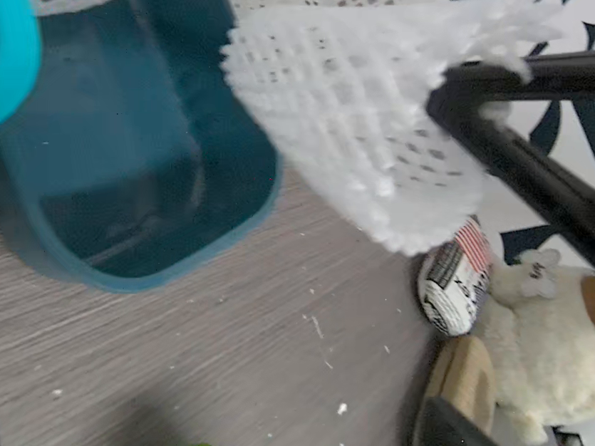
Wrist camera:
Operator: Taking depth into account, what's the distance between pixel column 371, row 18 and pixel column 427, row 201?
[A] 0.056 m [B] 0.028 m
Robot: [A]
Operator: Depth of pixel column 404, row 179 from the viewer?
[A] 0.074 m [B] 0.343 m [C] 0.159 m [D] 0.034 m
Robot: [C]
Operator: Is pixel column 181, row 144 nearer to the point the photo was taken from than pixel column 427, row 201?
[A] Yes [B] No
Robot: [B]
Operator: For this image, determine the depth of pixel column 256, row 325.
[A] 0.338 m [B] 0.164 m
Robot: [A]
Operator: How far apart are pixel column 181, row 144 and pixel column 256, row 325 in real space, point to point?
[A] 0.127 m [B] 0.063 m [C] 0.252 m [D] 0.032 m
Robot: [A]
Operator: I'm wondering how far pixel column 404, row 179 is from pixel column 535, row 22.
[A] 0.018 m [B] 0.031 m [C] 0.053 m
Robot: [C]
